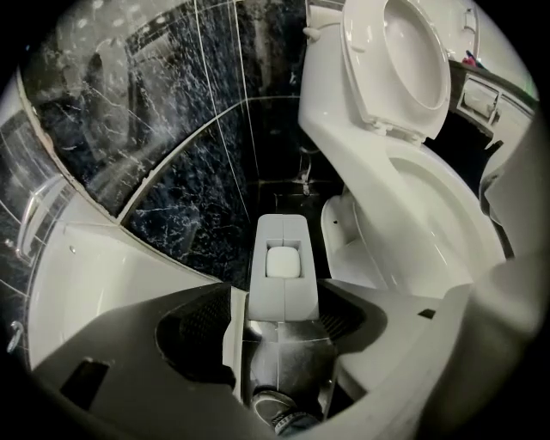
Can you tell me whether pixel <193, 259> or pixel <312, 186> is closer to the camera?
Pixel <193, 259>

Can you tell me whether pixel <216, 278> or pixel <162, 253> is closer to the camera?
Pixel <162, 253>

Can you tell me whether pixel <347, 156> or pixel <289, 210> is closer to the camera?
Pixel <347, 156>

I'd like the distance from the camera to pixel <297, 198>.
25.6 inches

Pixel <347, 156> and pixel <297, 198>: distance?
18.8 inches

